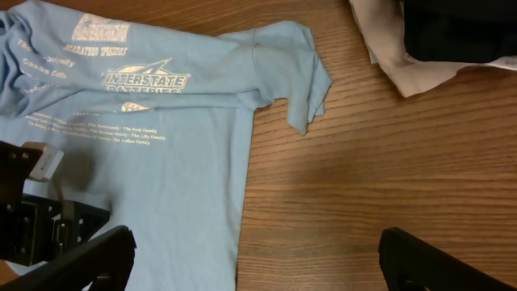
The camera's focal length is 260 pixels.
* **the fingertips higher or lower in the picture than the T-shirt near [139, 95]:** Lower
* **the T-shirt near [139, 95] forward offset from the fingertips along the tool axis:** 28 cm
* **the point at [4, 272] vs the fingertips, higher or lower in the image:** Lower
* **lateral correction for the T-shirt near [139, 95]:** Left by 16 cm
